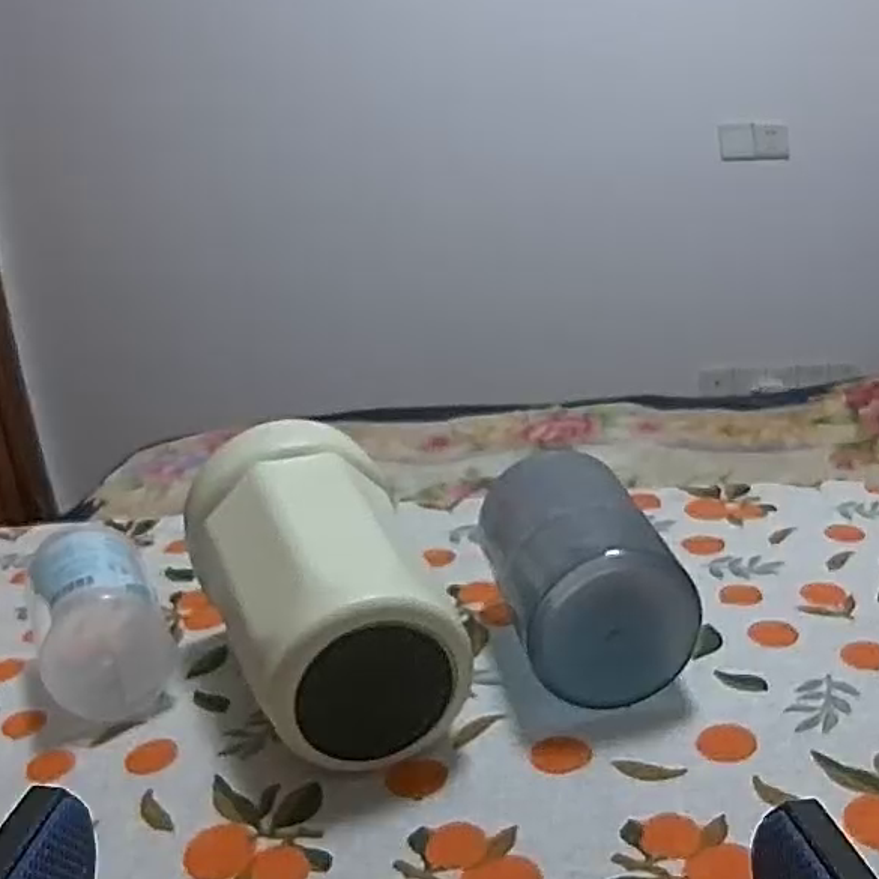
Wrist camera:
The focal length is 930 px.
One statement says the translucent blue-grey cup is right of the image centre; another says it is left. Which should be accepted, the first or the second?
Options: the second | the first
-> the first
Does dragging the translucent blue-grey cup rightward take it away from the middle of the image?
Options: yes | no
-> yes
